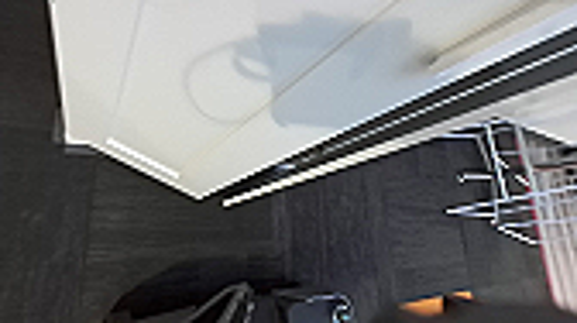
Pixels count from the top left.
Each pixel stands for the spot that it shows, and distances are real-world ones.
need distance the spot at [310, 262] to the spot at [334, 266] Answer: 13 cm
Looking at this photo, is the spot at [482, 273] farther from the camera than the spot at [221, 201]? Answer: yes
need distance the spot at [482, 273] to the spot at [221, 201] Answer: 174 cm
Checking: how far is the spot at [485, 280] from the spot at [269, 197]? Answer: 159 cm
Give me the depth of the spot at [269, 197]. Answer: 119 cm
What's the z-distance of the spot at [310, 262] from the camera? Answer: 122 cm
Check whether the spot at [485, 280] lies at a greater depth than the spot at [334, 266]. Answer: yes
